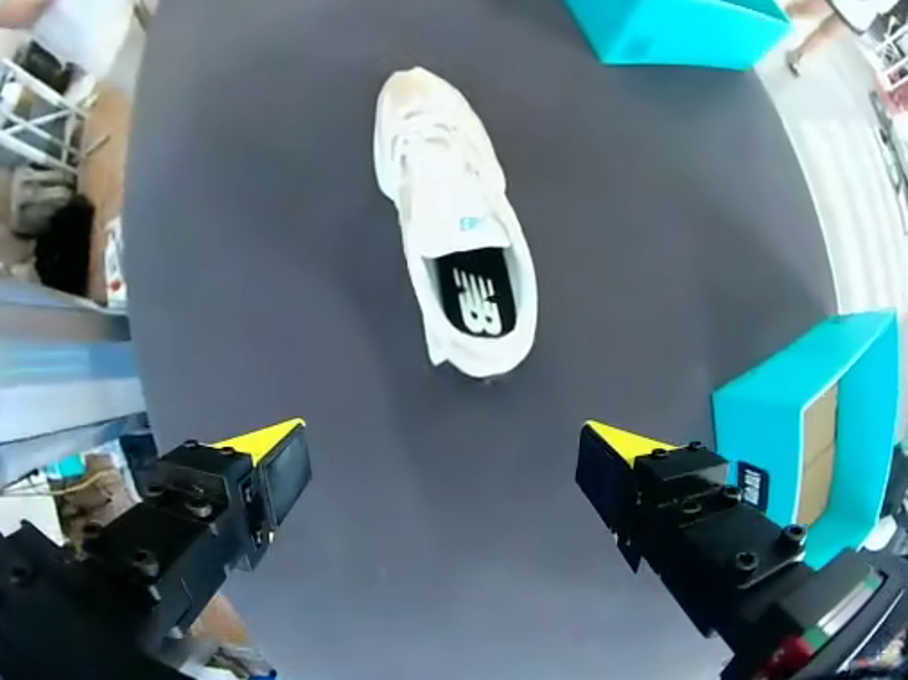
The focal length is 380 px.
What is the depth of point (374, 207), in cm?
35.7
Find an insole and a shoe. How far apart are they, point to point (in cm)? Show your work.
Insole: pixel (478, 296), depth ≈ 30.9 cm
Shoe: pixel (438, 167), depth ≈ 26.6 cm
Gap in the image plane ≈ 10.0 cm
Depth gap = 30.9 − 26.6 = 4.3 cm
Distance = √(gap in the image plane² + depth gap²) = √(10.0² + 4.3²) = 10.9 cm
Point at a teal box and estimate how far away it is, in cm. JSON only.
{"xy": [654, 11], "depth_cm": 26.9}
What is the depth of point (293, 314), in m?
0.347
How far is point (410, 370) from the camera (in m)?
0.343
